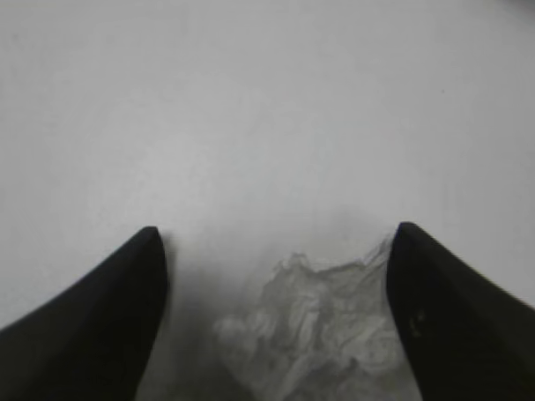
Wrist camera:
1. The separate paper wad at pixel (317, 326): how far above or below the gripper axis, as the wrist camera sees it? Reply in plain English.
You need 0.009 m down.
2. Need the left-right offset of the separate paper wad at pixel (317, 326) wrt the fingertips. Reply in plain English.
Best guess: 0.009 m to the right.
